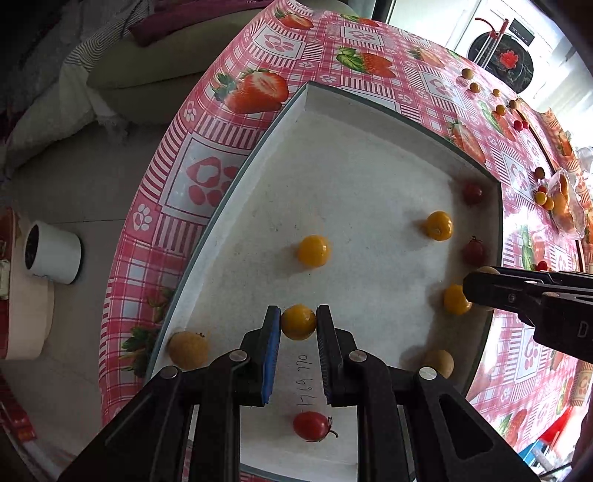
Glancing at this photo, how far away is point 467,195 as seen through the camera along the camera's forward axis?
6.92 inches

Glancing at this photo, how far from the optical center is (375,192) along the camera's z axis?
17.5 cm

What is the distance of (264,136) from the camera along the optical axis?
14.4 centimetres

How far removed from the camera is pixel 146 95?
547 mm

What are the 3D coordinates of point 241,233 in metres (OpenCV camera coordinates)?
(-0.041, -0.014, 0.161)

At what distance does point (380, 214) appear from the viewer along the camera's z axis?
171 mm

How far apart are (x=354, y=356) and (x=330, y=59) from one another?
0.339 meters

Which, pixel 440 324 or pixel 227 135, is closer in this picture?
pixel 440 324

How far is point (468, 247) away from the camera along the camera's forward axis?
0.524 ft

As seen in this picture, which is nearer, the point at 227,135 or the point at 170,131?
the point at 170,131

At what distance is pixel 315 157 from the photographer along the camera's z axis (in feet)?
0.590

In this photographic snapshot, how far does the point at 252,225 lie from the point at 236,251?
0.86 inches

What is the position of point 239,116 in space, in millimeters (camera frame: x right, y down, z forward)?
(-56, -130, 187)

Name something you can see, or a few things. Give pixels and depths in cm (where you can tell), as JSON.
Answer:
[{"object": "shallow grey tray", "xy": [293, 111], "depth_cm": 17.0}, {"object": "yellow cherry tomato", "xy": [298, 322], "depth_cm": 11.5}, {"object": "white cup", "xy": [52, 254]}]

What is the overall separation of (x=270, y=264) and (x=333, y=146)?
11.6 centimetres

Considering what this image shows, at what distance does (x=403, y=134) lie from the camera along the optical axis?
0.571ft

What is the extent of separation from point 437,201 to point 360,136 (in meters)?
0.093
